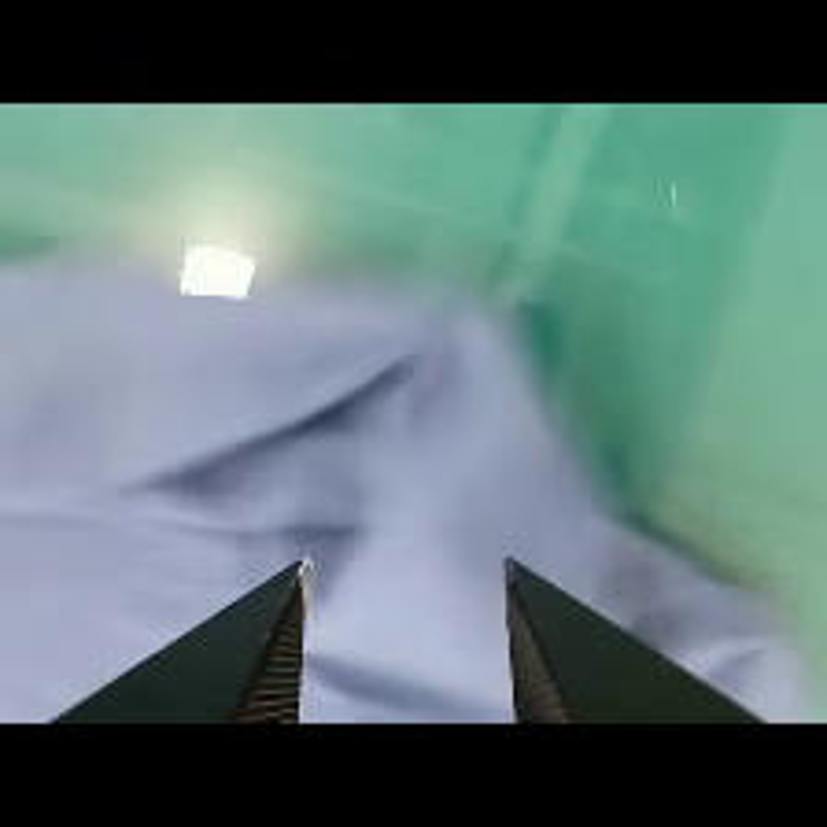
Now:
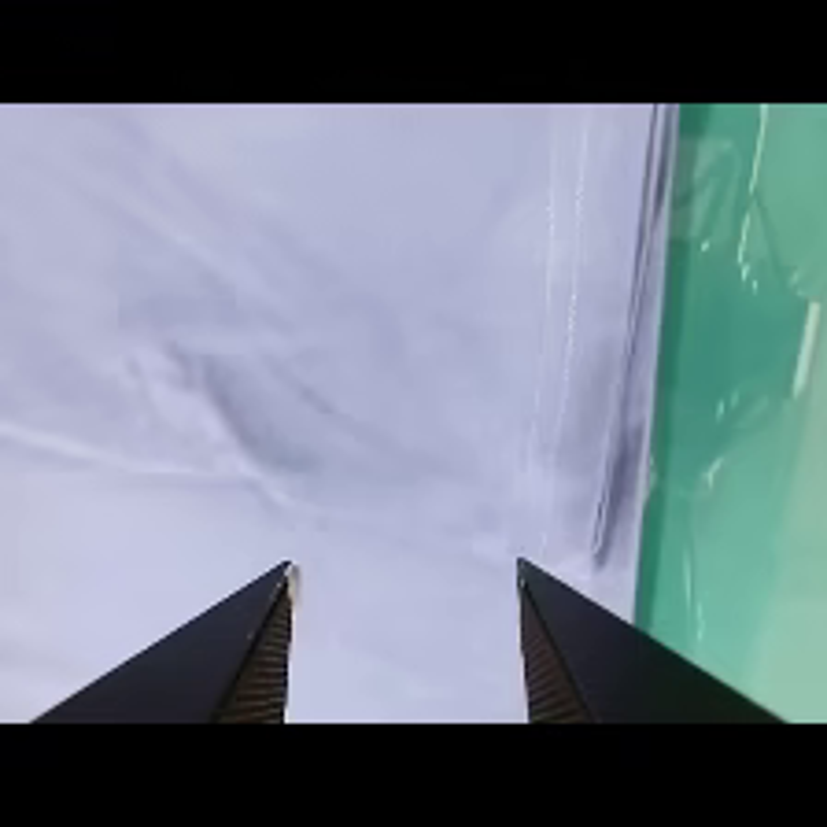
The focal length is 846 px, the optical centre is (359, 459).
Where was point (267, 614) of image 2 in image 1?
on the gripper
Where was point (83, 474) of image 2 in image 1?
out of view
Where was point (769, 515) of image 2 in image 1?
out of view
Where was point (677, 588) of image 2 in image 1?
out of view
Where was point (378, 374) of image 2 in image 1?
out of view
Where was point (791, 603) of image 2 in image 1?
out of view
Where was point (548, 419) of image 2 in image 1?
out of view
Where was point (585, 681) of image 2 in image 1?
on the gripper
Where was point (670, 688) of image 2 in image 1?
on the gripper
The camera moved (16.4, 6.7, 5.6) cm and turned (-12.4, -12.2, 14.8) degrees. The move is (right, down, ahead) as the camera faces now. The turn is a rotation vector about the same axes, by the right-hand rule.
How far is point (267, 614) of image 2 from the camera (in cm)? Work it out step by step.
Same point in image 1: it moves with the camera, so can't triangulate
Depth by eye ≈ 14.1 cm
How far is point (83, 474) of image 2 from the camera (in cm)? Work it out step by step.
Same point in image 1: out of view, so can't triangulate
Depth by eye ≈ 29.9 cm
